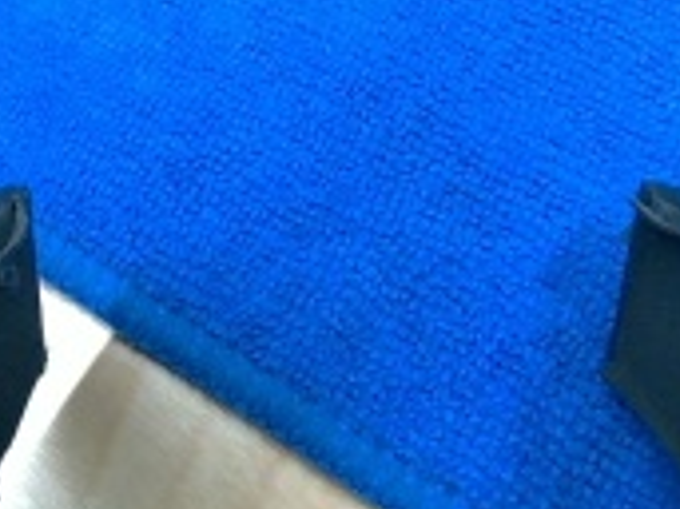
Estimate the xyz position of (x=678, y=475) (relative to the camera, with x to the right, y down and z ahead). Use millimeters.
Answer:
(38, 25, 100)

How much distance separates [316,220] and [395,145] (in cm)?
1.5

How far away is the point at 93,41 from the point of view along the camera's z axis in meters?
0.127

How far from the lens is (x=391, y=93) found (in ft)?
0.399

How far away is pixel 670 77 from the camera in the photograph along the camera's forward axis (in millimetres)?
116

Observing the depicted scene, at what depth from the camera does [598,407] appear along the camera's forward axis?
10.5 cm

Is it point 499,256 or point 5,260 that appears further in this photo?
point 499,256

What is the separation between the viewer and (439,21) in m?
0.125

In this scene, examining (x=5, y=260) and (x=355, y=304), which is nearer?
(x=5, y=260)

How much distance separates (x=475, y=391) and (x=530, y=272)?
0.68 inches

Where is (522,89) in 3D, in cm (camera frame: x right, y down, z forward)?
(2.5, -2.3, 12.1)

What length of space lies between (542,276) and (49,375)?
64 mm

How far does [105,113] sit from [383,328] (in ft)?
0.166

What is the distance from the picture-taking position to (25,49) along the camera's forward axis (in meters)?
0.127

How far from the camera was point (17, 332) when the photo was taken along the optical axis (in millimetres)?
87

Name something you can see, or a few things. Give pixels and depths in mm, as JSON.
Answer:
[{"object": "cloth", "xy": [538, 89], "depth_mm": 121}]

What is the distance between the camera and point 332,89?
0.122 m
